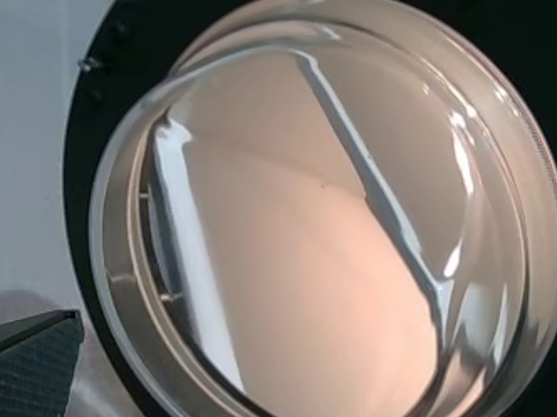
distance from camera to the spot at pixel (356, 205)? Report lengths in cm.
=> 33.9
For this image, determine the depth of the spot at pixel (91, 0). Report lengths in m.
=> 1.436
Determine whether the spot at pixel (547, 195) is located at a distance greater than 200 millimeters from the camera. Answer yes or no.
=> yes
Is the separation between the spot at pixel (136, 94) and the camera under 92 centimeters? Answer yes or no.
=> yes
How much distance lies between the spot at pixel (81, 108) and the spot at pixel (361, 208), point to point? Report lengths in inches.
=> 8.9
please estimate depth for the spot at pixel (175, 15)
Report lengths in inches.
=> 15.8
